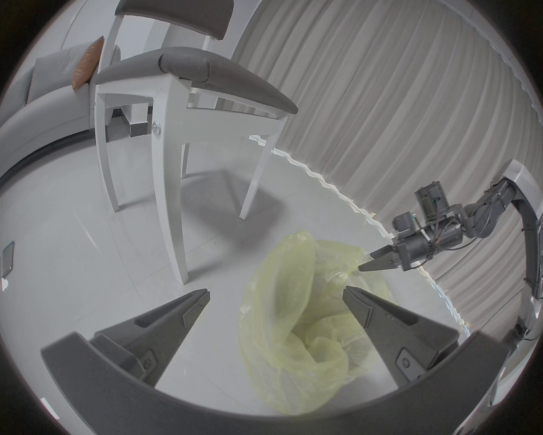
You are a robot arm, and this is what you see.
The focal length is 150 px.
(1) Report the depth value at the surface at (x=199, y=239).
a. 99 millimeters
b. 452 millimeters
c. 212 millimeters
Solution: b. 452 millimeters
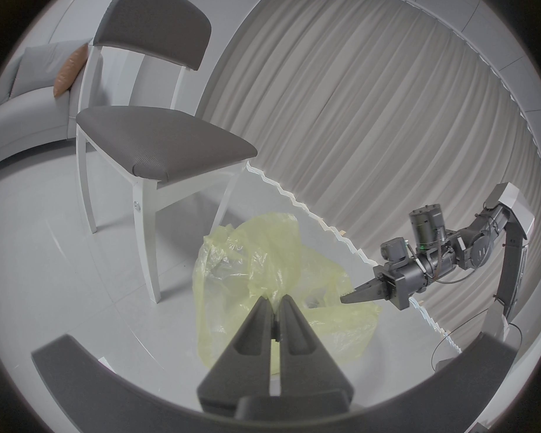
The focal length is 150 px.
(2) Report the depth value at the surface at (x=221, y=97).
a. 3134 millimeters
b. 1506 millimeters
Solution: b. 1506 millimeters
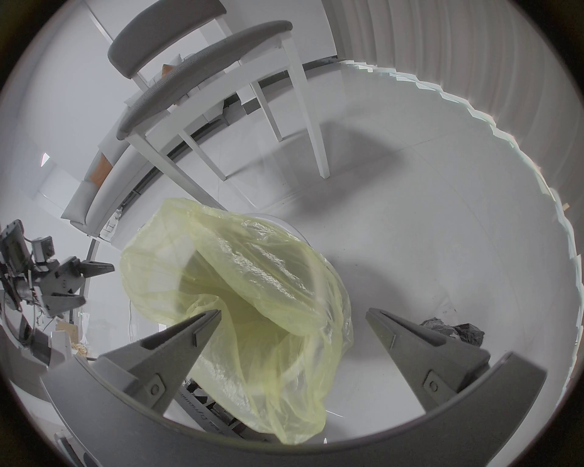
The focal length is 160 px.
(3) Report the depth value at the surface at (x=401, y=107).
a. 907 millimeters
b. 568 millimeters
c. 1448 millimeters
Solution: b. 568 millimeters
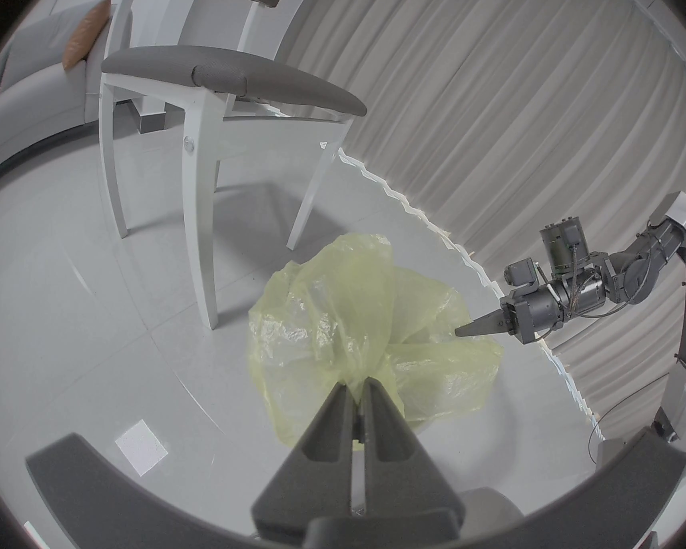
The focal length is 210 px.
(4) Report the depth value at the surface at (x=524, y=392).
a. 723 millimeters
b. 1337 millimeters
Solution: a. 723 millimeters
